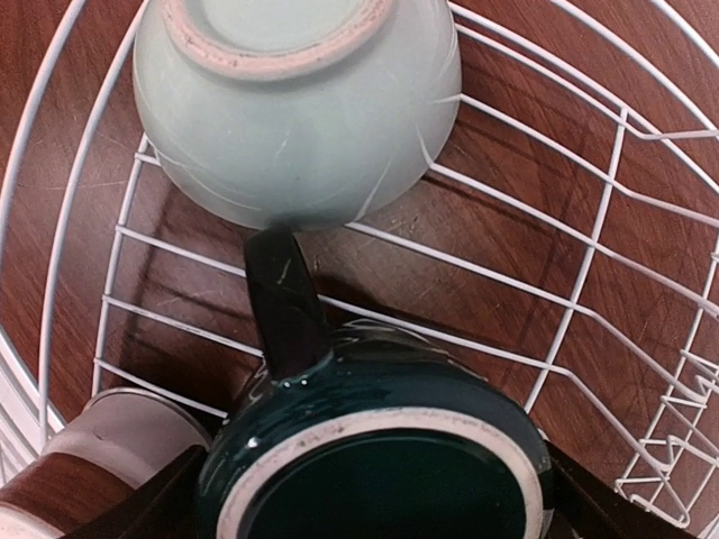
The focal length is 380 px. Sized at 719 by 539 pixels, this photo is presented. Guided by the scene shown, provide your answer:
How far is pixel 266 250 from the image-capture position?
0.08m

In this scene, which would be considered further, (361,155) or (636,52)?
(636,52)

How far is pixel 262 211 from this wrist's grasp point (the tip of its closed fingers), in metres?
0.08

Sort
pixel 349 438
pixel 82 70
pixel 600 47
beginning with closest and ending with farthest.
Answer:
pixel 349 438 < pixel 82 70 < pixel 600 47

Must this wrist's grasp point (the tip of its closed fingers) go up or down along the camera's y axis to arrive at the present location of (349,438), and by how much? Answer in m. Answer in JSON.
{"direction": "up", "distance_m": 0.026}

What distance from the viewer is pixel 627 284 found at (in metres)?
0.18

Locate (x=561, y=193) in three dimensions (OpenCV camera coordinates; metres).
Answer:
(0.098, -0.036, 0.171)

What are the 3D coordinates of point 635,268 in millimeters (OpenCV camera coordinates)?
(154, 1, 180)

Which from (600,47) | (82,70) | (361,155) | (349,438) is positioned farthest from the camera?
(600,47)

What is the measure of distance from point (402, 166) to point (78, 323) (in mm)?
167

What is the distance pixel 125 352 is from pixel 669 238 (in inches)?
12.19

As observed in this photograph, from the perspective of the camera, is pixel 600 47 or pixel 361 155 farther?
pixel 600 47

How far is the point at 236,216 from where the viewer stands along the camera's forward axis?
0.11m

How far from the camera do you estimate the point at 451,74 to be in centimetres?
10.7

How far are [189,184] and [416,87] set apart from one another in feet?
0.23

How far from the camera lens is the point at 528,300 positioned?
175 millimetres

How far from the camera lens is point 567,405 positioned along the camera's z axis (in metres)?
0.19

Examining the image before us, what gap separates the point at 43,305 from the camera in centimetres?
14.5

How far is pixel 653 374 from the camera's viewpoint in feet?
0.64

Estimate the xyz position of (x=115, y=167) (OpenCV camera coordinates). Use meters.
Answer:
(-0.113, -0.045, 0.143)

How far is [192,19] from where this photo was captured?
0.216 feet

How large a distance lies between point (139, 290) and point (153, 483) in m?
0.11

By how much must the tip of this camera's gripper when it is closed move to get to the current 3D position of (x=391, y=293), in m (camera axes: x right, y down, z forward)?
(0.010, -0.043, 0.074)

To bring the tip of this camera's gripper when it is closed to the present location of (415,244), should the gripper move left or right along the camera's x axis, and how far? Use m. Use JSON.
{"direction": "right", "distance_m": 0.020}

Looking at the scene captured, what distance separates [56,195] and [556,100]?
0.25 metres

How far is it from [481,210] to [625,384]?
150 mm
